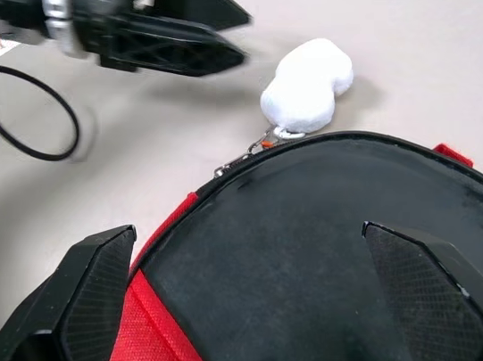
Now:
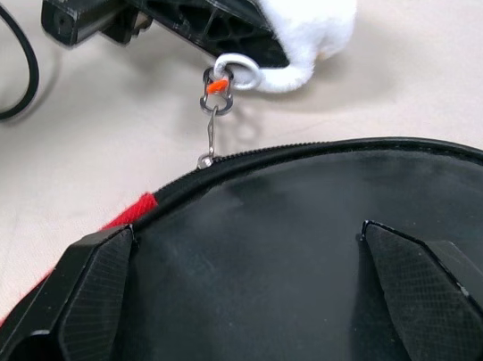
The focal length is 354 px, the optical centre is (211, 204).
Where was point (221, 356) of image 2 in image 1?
[242, 265]
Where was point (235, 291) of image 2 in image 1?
[244, 235]
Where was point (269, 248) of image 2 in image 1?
[259, 212]
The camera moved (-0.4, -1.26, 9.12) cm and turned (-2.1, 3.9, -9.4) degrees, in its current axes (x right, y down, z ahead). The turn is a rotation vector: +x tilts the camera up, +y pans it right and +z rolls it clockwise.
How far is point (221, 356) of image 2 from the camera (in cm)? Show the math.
Match in image 1: (242, 265)
Lens distortion: small
Without the rotation = (242, 265) rotated by (2.1, -3.9, 9.4) degrees = (209, 254)
Disparity in y = 254 - 356 = -102 px
Pixels from centre = 254 - 204 = 50 px
Depth = (focal length * move down - pixels from centre * move ahead) / disparity = (354 * (-1.26) - 50 * 9.12) / (-102) = (-446.04 - 456) / (-102) = -902.04 / (-102) = 8.8 cm
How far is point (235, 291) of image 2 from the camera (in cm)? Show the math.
Match in image 1: (244, 235)
Lens distortion: small
Without the rotation = (244, 235) rotated by (2.1, -3.9, 9.4) degrees = (215, 225)
Disparity in y = 225 - 291 = -66 px
Pixels from centre = 225 - 204 = 21 px
Depth = (focal length * move down - pixels from centre * move ahead) / disparity = (354 * (-1.26) - 21 * 9.12) / (-66) = (-446.04 - 191.52) / (-66) = -637.56 / (-66) = 9.7 cm
